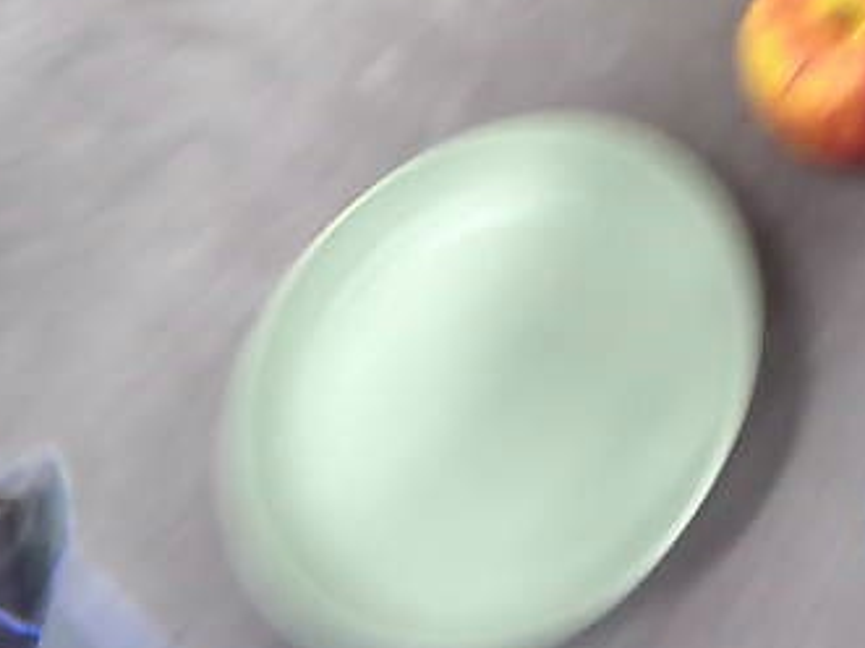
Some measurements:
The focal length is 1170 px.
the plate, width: About 23.0 centimetres across.
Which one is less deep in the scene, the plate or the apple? Closer: the apple
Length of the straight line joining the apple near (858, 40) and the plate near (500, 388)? roughly 17.2 centimetres
